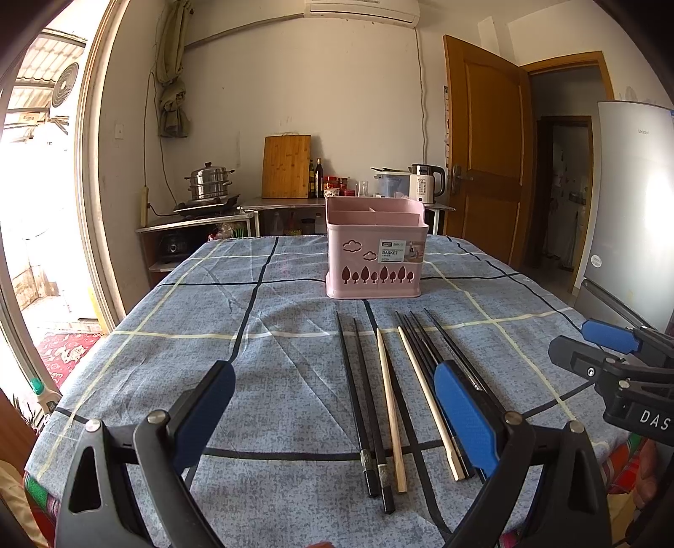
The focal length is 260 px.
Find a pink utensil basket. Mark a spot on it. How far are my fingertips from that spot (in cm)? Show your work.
Where the fingertips would meet: at (332, 357), depth: about 13.1 cm
Pink utensil basket: at (375, 236), depth: about 34.5 cm
Ahead = object depth - fingertip depth = 34.5 - 13.1 = 21.4 cm
Right of the fingertips: about 5.8 cm
Down from the fingertips: about -10.7 cm
Distance = sqrt(ahead^2 + right^2 + down^2) = sqrt(21.4^2 + 5.8^2 + (-10.7)^2) = 24.6 cm
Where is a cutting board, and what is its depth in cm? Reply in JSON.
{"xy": [286, 153], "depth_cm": 149.0}
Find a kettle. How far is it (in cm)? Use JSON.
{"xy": [422, 179], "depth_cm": 125.9}
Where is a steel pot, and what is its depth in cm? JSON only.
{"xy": [209, 181], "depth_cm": 125.5}
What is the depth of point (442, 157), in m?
1.616
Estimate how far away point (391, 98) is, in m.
1.414
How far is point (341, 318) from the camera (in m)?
0.326
